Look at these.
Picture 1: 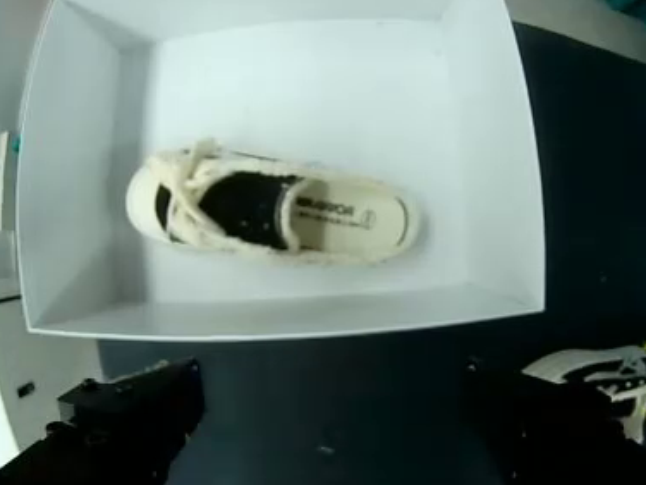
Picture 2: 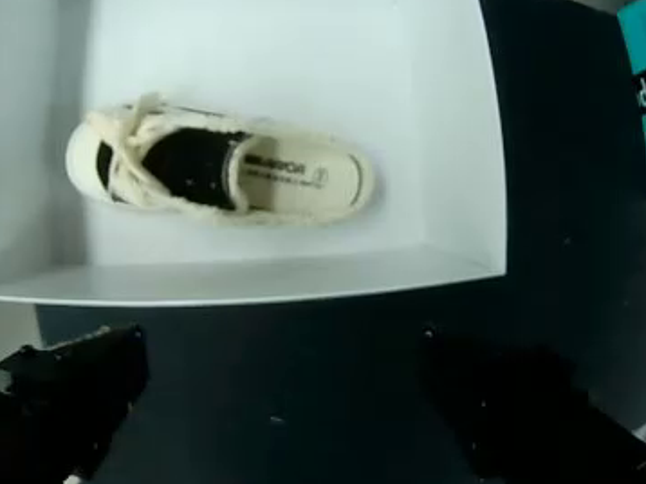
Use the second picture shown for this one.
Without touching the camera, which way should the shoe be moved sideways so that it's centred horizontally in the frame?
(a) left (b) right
(b) right
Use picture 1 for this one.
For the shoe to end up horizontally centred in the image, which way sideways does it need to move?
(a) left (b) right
(b) right
